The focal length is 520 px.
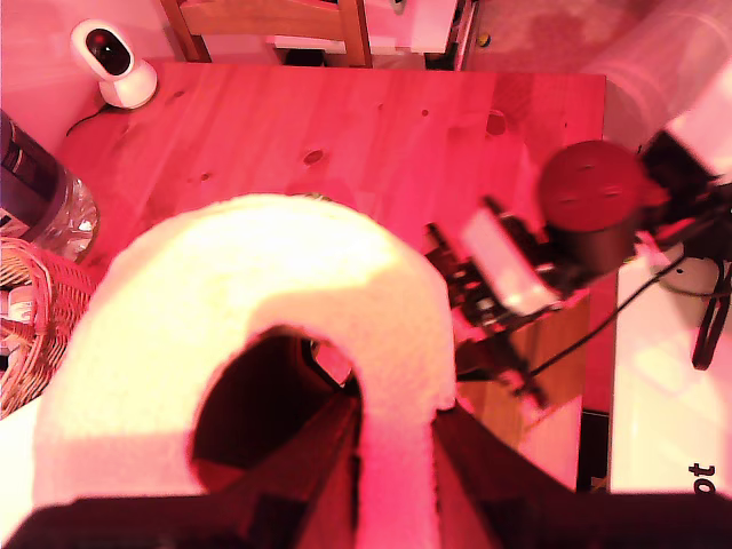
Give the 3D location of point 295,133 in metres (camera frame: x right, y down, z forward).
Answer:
(-0.098, -0.185, 0.651)

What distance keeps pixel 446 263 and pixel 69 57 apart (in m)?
0.648

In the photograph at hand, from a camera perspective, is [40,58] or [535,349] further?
[40,58]

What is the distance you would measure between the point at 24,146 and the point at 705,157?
62.0cm

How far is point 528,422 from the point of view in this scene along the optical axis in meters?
0.467

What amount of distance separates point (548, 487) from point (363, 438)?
1.78 inches

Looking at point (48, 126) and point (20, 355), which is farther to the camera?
point (48, 126)

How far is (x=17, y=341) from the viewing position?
456 mm

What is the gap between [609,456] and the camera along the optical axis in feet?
1.465

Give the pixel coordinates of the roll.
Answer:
(246, 342)

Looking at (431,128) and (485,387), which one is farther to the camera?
(431,128)

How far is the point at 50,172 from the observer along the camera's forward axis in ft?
1.902

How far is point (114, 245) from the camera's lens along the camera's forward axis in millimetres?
625

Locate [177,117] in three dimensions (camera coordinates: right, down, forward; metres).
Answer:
(-0.262, -0.219, 0.695)

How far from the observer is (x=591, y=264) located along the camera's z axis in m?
0.319

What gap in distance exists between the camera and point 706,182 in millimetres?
310

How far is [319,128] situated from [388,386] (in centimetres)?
58.0

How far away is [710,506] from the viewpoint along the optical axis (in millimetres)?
56
